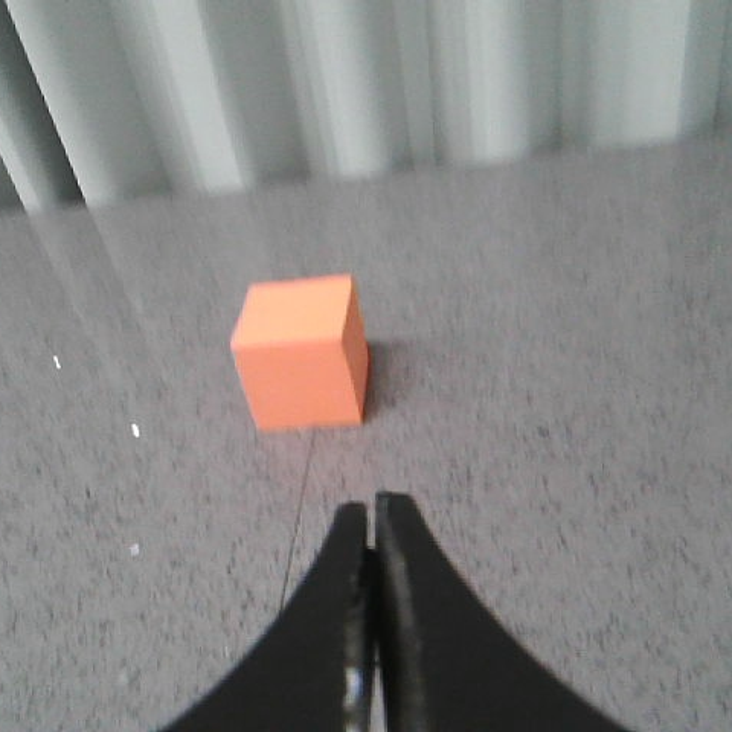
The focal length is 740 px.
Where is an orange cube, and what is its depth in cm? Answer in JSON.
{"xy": [298, 339], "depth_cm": 38.6}
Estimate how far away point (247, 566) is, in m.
0.35
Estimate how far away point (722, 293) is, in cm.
46.6
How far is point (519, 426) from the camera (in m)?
0.40
